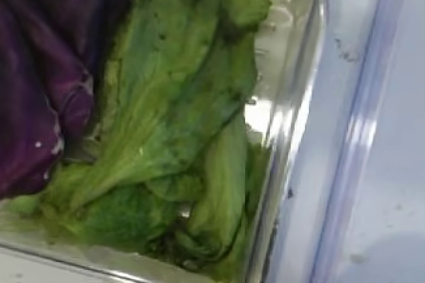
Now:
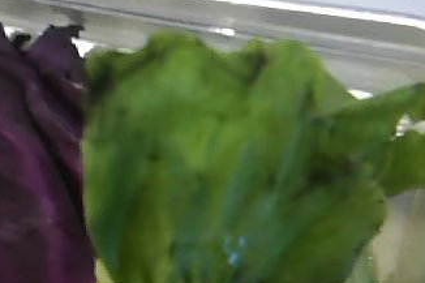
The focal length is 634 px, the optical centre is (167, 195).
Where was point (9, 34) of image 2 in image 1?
out of view
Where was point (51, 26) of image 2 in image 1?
out of view
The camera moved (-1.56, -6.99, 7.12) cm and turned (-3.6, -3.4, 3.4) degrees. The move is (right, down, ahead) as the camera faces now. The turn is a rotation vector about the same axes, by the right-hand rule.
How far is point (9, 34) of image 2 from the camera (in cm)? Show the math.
In image 1: out of view, so can't triangulate
Estimated depth ≈ 20.2 cm
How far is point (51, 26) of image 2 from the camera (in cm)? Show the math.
In image 1: out of view, so can't triangulate
Estimated depth ≈ 19.6 cm
